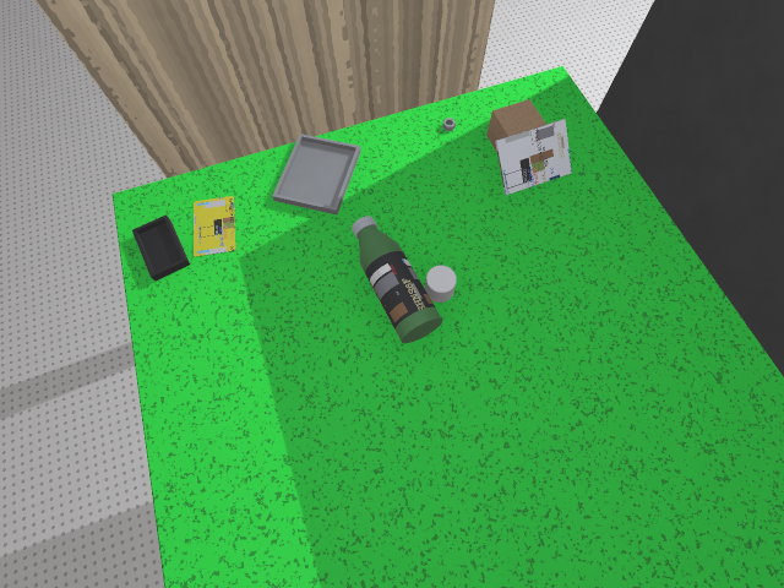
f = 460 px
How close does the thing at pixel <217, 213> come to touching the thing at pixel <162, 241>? 0.008 m
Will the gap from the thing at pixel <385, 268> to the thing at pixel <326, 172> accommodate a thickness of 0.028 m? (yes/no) yes
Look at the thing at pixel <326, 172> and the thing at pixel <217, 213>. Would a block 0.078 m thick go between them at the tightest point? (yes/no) no
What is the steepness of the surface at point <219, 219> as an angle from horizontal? 0°
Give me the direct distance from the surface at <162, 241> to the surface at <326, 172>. 0.234 m
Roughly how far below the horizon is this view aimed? 67°
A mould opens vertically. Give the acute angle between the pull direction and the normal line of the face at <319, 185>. 0°
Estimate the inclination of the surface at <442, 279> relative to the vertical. 90°
